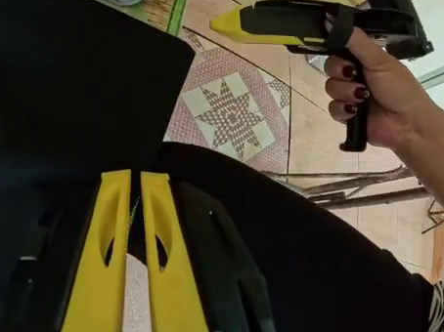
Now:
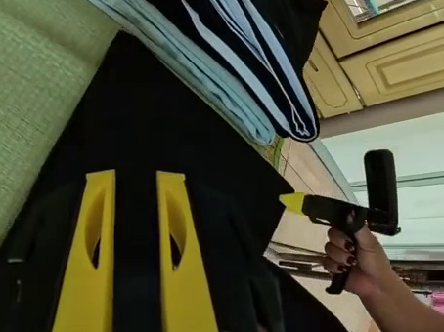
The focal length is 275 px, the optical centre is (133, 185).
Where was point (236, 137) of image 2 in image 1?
[89, 3]
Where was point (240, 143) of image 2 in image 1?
[101, 10]
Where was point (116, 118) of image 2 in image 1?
out of view
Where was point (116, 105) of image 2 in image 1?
out of view
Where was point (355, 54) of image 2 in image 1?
out of view
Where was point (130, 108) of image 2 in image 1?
out of view
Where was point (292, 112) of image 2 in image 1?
out of view
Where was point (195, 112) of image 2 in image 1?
out of view
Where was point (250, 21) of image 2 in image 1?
out of view
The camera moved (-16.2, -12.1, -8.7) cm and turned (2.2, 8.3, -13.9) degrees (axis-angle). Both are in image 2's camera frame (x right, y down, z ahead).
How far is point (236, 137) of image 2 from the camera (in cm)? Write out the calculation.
In image 1: (89, 3)
Lens distortion: too large to triangulate
Estimated depth ≈ 32.5 cm
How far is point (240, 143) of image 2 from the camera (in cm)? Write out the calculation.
In image 1: (101, 10)
Lens distortion: too large to triangulate
Estimated depth ≈ 32.8 cm
